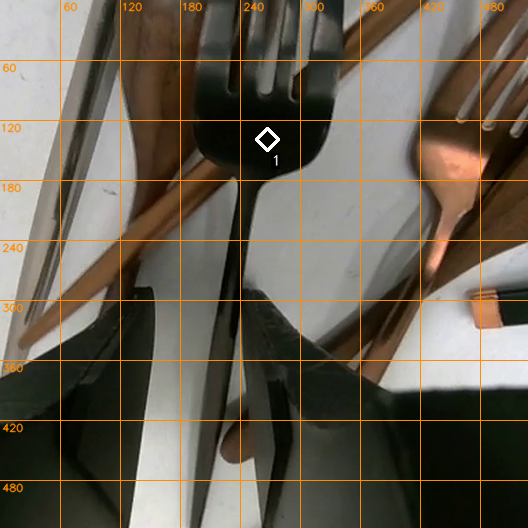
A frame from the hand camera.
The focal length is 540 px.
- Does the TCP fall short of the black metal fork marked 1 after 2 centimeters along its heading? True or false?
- False.
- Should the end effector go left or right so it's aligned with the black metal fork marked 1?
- Right.
